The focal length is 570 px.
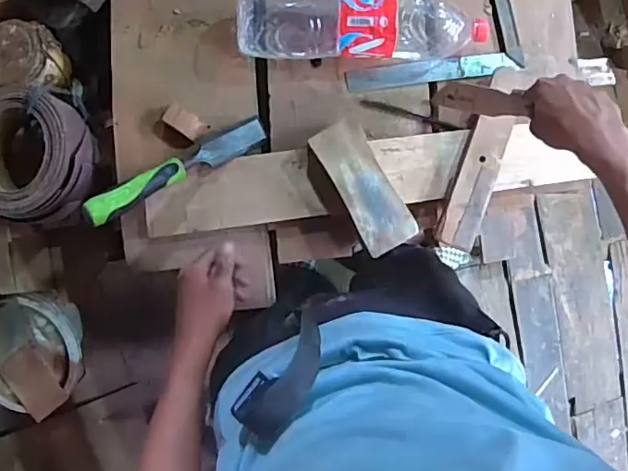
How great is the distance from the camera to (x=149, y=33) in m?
0.697

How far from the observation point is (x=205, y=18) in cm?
71.0

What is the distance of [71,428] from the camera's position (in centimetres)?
138.7

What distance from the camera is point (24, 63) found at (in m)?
0.662

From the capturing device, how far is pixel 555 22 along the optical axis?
0.734 m

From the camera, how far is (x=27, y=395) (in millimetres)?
1086

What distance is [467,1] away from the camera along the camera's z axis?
0.725 m

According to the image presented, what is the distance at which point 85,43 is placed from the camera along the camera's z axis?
2.538 feet

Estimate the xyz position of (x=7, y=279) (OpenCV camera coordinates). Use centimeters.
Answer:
(-51.8, 8.2, 86.2)

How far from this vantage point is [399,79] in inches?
28.25
